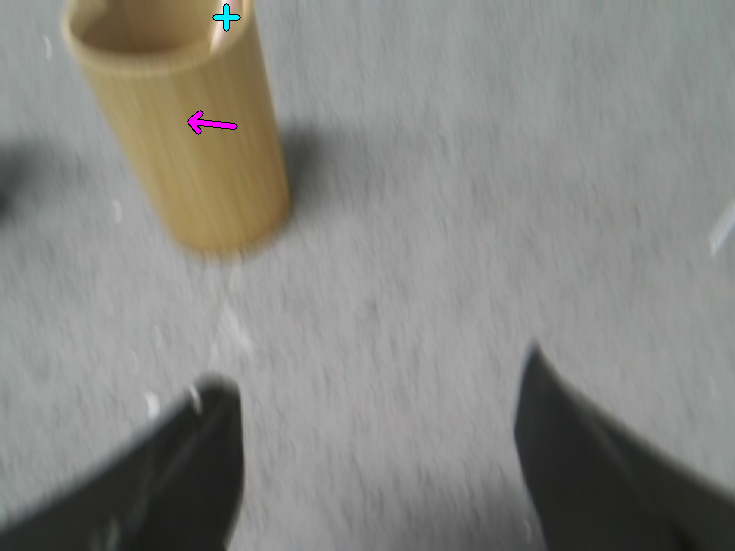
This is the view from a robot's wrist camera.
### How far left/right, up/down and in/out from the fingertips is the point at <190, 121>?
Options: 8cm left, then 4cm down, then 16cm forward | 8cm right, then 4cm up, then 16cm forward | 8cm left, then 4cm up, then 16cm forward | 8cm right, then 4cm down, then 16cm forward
8cm left, then 4cm up, then 16cm forward

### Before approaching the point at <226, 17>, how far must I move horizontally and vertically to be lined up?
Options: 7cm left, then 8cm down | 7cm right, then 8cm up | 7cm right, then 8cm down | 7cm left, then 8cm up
7cm left, then 8cm up

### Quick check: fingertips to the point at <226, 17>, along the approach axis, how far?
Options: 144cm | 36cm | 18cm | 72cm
18cm

